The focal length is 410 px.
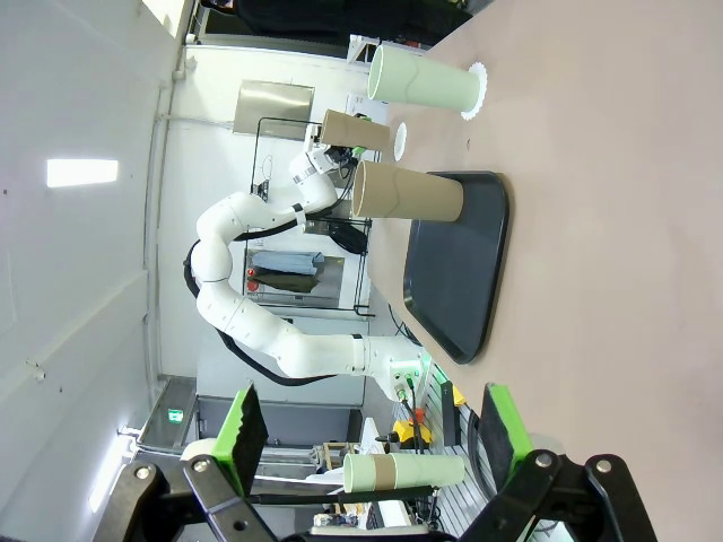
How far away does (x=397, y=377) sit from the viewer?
1060 mm

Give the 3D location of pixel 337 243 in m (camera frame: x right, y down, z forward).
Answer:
(-0.312, -0.394, 4.241)

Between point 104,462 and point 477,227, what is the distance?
3941mm

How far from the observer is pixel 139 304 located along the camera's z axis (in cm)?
369.9

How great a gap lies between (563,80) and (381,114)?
392.9 centimetres

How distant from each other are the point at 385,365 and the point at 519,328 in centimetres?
65.3

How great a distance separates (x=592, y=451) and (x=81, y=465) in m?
3.654

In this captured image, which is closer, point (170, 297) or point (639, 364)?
point (639, 364)

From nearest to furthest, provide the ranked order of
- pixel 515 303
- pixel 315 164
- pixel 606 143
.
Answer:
1. pixel 606 143
2. pixel 515 303
3. pixel 315 164

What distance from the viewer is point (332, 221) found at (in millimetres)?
4188

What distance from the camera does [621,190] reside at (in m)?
0.292

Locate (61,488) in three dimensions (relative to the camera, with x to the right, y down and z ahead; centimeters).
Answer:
(-229.0, 155.2, 216.7)

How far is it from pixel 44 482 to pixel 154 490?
318.4 cm

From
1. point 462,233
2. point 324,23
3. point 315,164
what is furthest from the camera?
point 324,23

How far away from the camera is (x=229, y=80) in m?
3.826

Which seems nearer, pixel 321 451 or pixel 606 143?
pixel 606 143

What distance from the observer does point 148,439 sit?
3561 mm

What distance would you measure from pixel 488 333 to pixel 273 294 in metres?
4.044

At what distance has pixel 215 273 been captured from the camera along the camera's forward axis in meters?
1.002

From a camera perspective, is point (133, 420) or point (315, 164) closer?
point (315, 164)

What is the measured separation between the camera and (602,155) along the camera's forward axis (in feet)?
1.033

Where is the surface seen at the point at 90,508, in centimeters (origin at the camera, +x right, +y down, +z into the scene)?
(-239.6, 197.3, 257.9)

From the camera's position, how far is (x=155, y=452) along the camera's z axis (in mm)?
3239
